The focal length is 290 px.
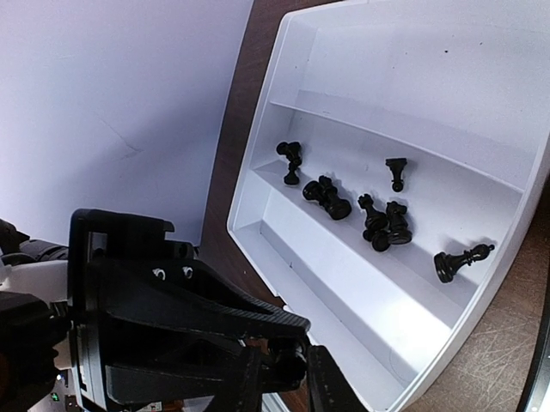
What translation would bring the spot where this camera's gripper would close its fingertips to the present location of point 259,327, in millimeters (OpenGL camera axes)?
(-9, 11, -4)

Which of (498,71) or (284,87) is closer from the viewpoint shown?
(498,71)

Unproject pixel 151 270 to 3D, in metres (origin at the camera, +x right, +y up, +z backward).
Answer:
(-0.052, -0.027, -0.109)

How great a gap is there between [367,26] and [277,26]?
200 millimetres

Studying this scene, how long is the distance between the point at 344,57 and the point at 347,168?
0.364 feet

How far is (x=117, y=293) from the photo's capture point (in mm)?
94

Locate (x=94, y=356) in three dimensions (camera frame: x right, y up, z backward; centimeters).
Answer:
(-7.7, -6.3, -9.2)

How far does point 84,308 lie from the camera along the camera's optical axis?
9.8cm

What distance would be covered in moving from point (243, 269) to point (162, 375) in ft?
1.057

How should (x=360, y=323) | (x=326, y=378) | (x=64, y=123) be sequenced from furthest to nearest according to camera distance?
1. (x=64, y=123)
2. (x=360, y=323)
3. (x=326, y=378)

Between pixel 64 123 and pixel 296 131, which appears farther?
pixel 64 123

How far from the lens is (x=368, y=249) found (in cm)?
20.2

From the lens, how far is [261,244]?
0.339 m

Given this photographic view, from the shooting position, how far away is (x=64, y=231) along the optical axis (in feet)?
1.610

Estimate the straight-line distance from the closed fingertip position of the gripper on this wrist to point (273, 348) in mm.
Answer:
10

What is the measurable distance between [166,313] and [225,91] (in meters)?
0.516

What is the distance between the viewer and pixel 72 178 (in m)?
0.468

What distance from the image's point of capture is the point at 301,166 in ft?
0.996

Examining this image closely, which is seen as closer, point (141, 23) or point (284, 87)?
point (284, 87)

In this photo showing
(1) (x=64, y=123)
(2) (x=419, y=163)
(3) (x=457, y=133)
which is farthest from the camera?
(1) (x=64, y=123)

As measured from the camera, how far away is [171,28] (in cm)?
45.3

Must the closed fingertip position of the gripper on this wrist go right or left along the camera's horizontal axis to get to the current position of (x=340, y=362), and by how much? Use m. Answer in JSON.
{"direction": "right", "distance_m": 0.044}

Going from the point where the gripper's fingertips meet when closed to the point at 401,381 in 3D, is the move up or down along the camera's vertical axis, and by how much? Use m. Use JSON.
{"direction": "down", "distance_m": 0.078}

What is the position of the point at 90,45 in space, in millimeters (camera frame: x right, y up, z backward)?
(-342, 288, -397)

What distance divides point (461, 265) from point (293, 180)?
0.190 meters

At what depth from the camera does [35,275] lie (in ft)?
0.293

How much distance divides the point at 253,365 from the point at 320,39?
31.2 cm
